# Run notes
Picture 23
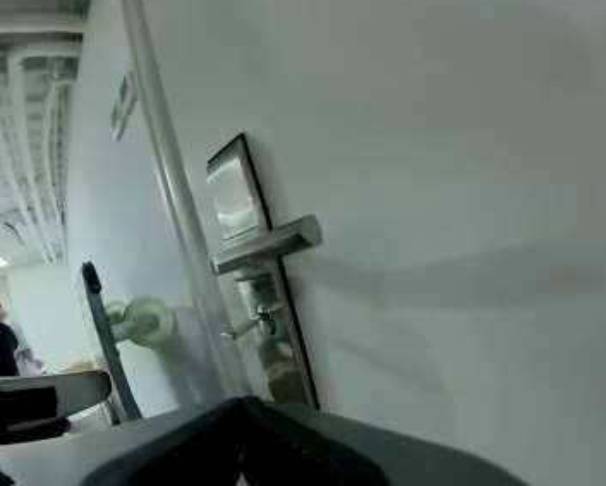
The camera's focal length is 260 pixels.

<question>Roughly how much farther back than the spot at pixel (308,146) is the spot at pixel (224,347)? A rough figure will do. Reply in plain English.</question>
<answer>The extra depth of the spot at pixel (224,347) over the spot at pixel (308,146) is 165 millimetres.</answer>
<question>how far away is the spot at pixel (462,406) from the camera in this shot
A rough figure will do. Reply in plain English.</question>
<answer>The spot at pixel (462,406) lies at roughly 176 millimetres from the camera.</answer>
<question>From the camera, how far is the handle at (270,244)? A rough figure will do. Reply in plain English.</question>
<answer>The handle at (270,244) appears at a camera distance of 185 millimetres.</answer>
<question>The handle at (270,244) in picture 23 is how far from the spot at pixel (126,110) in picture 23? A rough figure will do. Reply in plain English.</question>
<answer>Measured point to point, the spot at pixel (126,110) in picture 23 and the handle at (270,244) in picture 23 are 596 millimetres apart.</answer>
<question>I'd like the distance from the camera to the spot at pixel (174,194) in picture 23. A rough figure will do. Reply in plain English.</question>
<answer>The depth at the spot at pixel (174,194) in picture 23 is 394 millimetres.</answer>
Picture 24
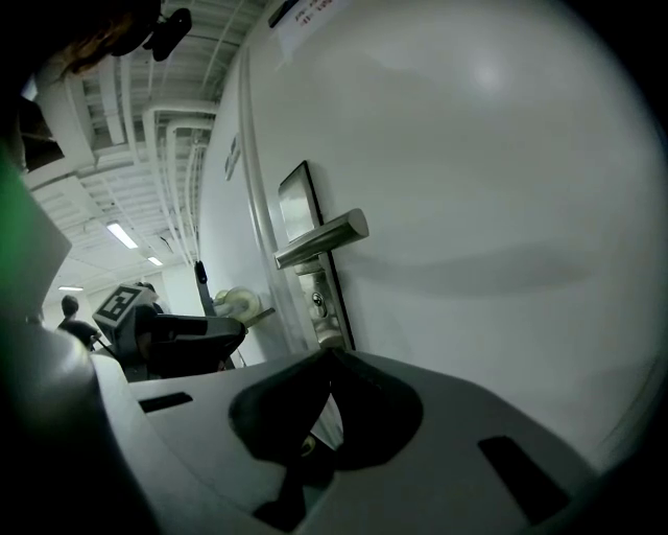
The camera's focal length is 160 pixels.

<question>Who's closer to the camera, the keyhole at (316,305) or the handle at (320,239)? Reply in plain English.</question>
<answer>Between the keyhole at (316,305) and the handle at (320,239), the lens is nearest to the handle.</answer>
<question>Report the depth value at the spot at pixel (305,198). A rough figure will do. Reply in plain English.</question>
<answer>The distance from the camera to the spot at pixel (305,198) comes out to 196 millimetres.</answer>
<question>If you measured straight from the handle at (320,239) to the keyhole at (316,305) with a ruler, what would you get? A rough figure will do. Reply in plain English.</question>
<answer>The distance separating the handle at (320,239) and the keyhole at (316,305) is roughly 133 millimetres.</answer>
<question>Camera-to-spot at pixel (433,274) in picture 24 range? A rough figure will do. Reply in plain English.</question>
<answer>The depth of the spot at pixel (433,274) in picture 24 is 127 millimetres.</answer>
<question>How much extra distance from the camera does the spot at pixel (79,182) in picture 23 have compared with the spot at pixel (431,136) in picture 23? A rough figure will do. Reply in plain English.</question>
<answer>How much farther the spot at pixel (79,182) in picture 23 is than the spot at pixel (431,136) in picture 23 from the camera: 929 millimetres.</answer>
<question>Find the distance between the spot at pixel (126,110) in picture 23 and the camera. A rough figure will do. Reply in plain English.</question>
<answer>As far as I can tell, the spot at pixel (126,110) in picture 23 is 500 millimetres from the camera.</answer>
